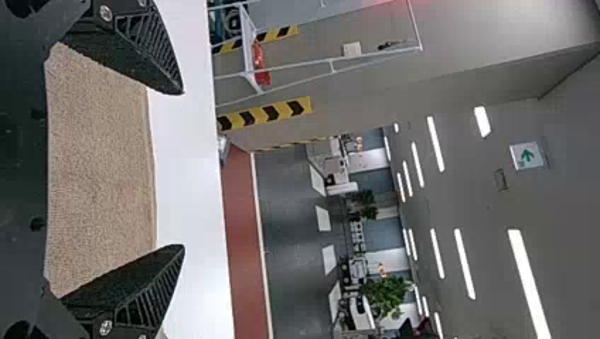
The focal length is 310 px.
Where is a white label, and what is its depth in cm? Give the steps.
Location: (528, 158)
Edge pixels: (514, 159), (541, 152)
Span in pixels = √((541 - 514)² + (159 - 152)²) = 28 px
Actual span ≈ 23.2 cm
Distance from the camera = focal length · actual span / span in pixels = 310 · 23.2 / 28 = 256.9 cm
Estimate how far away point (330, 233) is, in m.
8.174
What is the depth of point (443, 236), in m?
7.197
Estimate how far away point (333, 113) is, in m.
2.405
